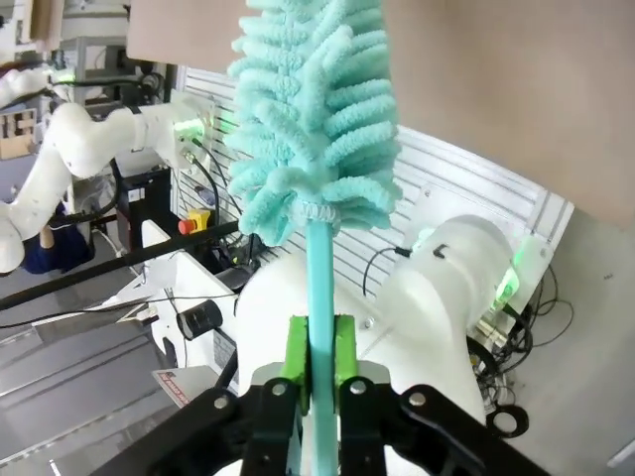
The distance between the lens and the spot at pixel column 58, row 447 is 223 cm.
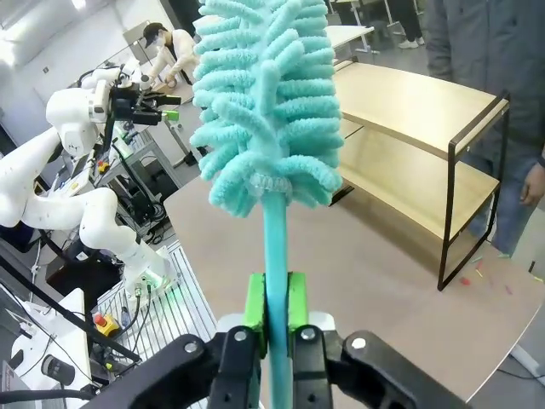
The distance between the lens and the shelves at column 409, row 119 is 43 cm.
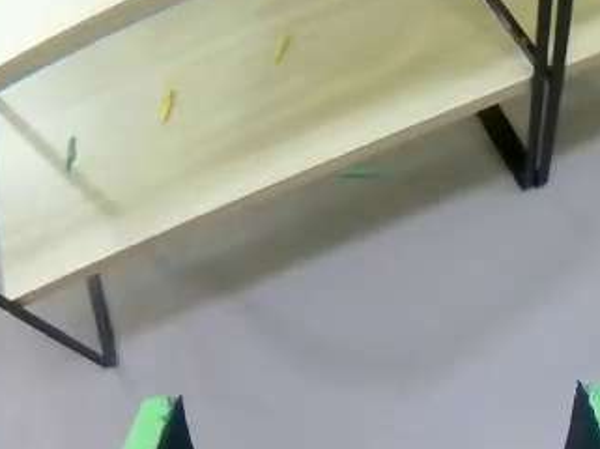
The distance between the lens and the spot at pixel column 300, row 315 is 57 cm.
